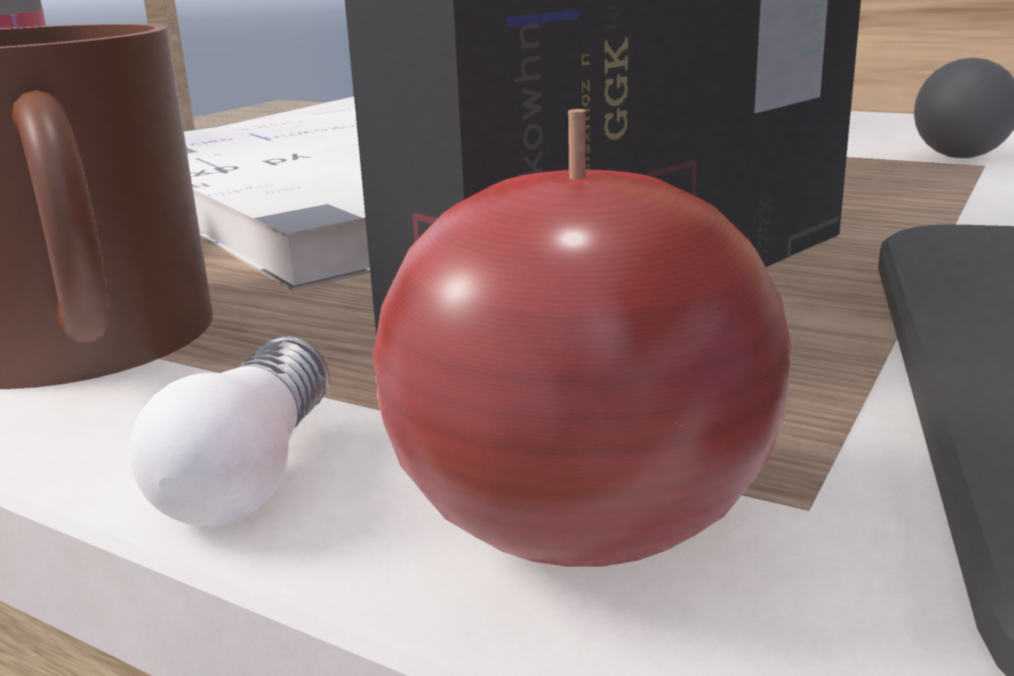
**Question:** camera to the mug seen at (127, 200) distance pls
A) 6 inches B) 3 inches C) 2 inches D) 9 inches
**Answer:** D

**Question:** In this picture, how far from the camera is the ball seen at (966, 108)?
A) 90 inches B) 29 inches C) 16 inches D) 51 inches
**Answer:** C

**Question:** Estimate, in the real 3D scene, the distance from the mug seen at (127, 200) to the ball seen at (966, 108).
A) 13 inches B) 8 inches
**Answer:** A

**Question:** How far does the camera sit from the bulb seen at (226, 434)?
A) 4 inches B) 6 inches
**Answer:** B

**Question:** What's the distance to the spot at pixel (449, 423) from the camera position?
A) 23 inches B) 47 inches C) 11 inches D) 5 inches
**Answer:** D

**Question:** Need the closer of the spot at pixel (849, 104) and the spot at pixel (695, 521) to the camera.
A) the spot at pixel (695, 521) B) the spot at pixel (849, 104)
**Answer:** A

